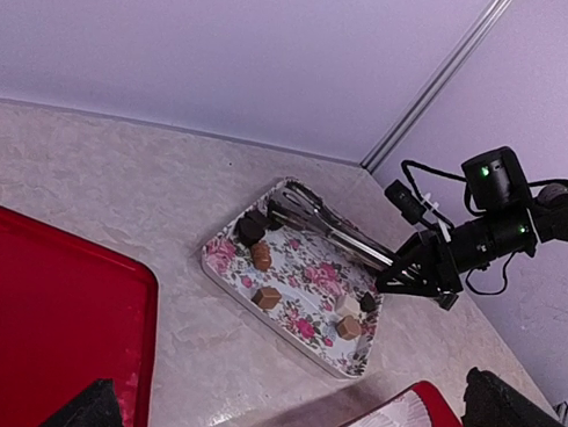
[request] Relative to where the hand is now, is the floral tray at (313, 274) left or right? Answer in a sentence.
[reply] That's right.
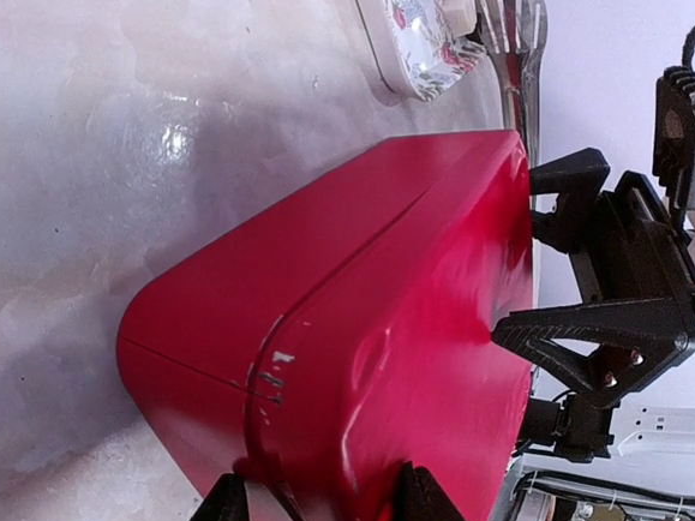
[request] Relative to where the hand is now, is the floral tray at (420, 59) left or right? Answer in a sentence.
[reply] That's right.
